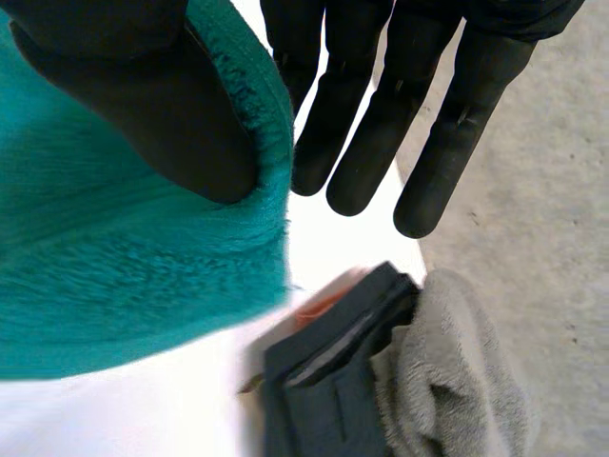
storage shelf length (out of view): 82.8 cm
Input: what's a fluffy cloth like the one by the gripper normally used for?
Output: It's normally used for wiping or drying things.
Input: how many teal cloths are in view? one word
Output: One
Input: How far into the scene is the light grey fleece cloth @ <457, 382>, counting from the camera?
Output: 24.9 centimetres
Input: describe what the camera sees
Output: A black robotic hand is at a teal fluffy cloth over a white surface, with dark and grey fabric items nearby and a speckled grey floor to the right.
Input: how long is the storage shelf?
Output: The storage shelf is 82.8 cm long.
